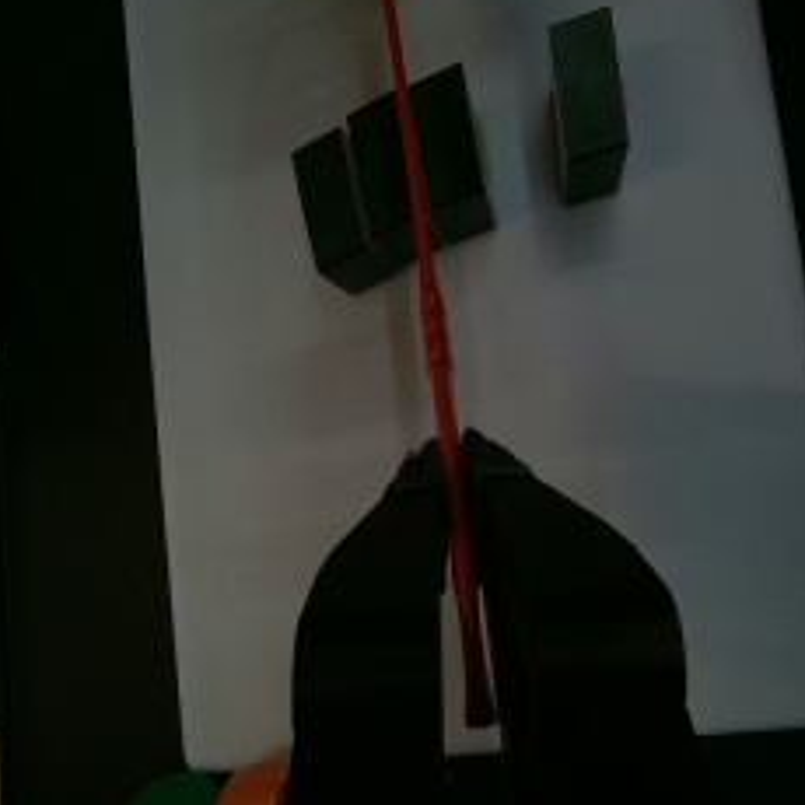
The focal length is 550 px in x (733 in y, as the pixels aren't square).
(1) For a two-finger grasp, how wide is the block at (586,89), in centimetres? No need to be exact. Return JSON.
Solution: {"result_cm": 2}
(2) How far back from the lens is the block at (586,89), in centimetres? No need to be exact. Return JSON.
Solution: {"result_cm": 17}
